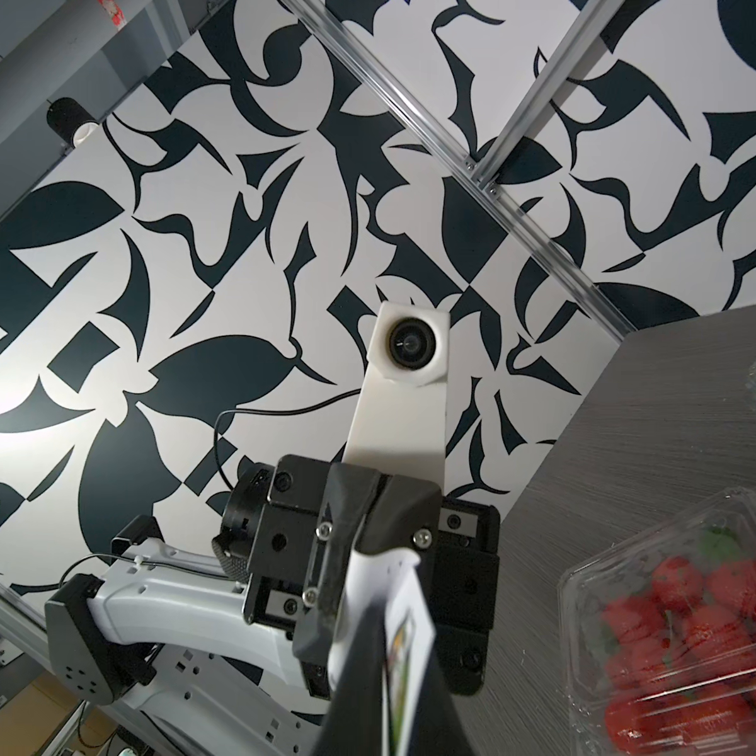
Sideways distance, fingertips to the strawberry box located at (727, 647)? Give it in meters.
right 0.220 meters
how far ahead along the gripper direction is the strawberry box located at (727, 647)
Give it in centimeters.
11.8 centimeters
